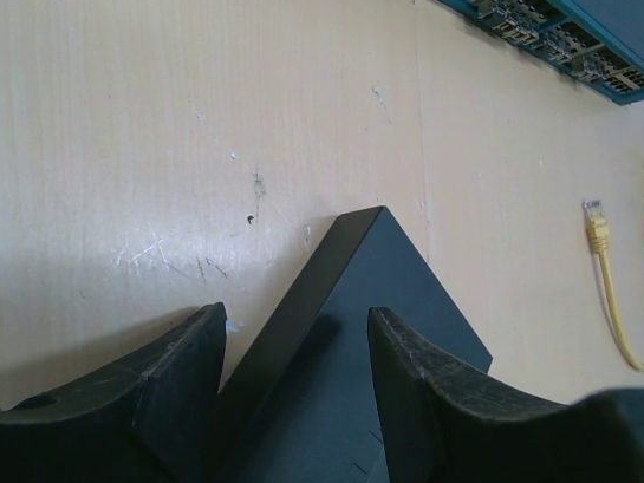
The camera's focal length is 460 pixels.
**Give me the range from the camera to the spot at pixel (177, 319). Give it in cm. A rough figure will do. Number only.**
14

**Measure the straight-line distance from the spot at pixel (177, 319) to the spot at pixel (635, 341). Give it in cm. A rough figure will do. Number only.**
44

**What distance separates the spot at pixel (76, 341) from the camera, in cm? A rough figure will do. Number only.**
12

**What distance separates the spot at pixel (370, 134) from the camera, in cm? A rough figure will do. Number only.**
21

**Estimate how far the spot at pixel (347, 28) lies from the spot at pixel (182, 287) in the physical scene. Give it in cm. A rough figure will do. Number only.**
14

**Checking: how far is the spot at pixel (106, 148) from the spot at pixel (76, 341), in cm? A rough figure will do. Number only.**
6

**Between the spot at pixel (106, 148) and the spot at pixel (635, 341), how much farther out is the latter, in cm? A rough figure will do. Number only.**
29

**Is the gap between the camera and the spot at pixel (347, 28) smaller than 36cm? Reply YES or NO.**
YES

